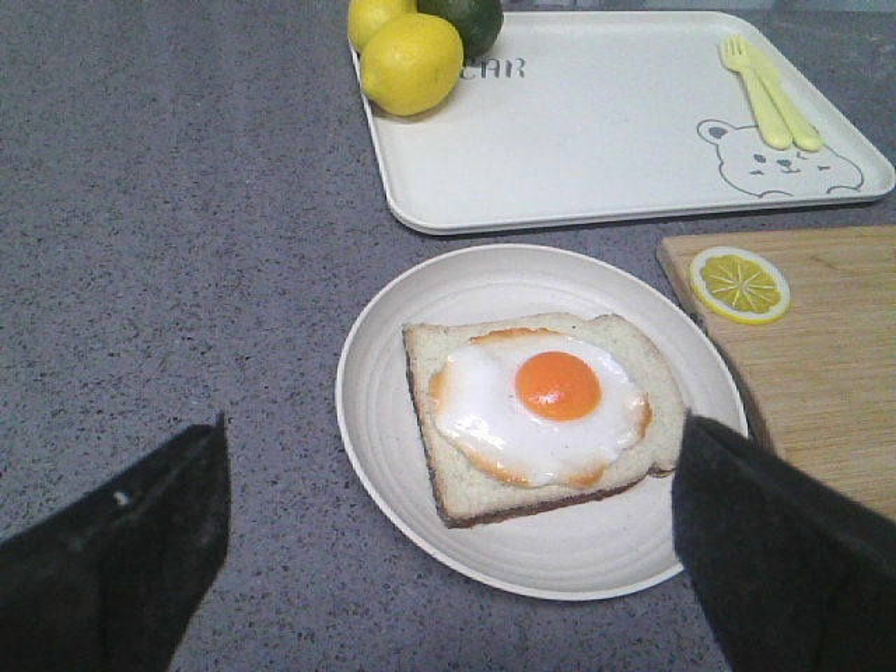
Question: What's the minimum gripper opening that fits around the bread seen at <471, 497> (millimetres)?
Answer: About 135 mm across.

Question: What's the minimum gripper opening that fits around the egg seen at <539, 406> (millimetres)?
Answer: About 89 mm across.

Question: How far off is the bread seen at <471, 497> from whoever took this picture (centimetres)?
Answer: Its depth is about 30.0 cm.

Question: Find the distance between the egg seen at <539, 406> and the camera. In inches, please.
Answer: It's roughly 12.8 in from the lens.

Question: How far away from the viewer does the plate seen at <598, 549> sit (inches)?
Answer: That's 12.0 in.

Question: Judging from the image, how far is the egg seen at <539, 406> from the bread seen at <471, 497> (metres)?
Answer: Around 0.055 m.

